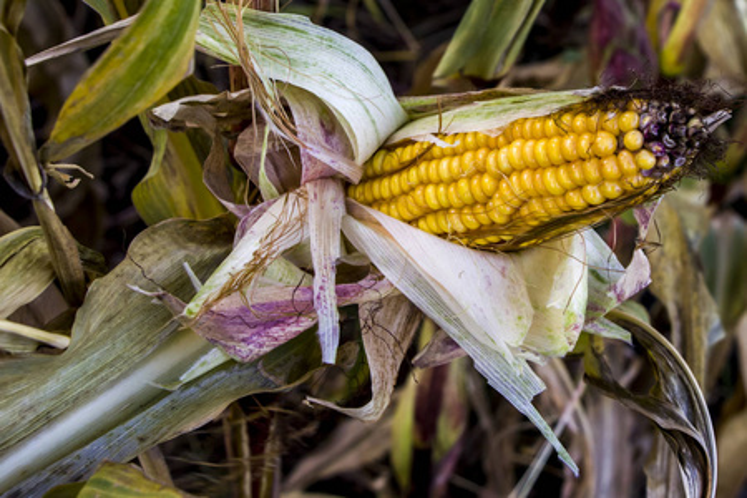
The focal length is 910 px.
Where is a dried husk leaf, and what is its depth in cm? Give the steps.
Location: (458, 299)
Endpoints: (352, 203), (575, 468)
Span in pixels = sqrt((575 - 352)^2 + (468 - 203)^2) = 346 px
True span ≈ 15.2 cm
Distance = focal length * true span / span in pixels = 910 * 15.2 / 346 = 40.0 cm
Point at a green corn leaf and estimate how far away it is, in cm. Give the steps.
Location: (173, 183)
Endpoints: (165, 130), (180, 216)
Span in pixels = sqrt((180 - 165)^2 + (216 - 130)^2) = 87 px
True span ≈ 4.6 cm
Distance = focal length * true span / span in pixels = 910 * 4.6 / 87 = 48.1 cm
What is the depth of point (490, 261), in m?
0.408
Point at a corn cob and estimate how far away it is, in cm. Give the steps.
Location: (538, 171)
Endpoints: (352, 198), (727, 115)
Span in pixels = sqrt((727 - 352)^2 + (198 - 115)^2) = 384 px
True span ≈ 15.9 cm
Distance = focal length * true span / span in pixels = 910 * 15.9 / 384 = 37.7 cm
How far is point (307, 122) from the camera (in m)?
0.401
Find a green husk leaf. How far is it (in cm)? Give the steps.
Location: (488, 115)
Endpoints: (387, 140), (596, 90)
Span in pixels = sqrt((596 - 387)^2 + (140 - 90)^2) = 215 px
True span ≈ 9.3 cm
Distance = focal length * true span / span in pixels = 910 * 9.3 / 215 = 39.4 cm
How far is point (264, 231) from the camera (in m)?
0.391
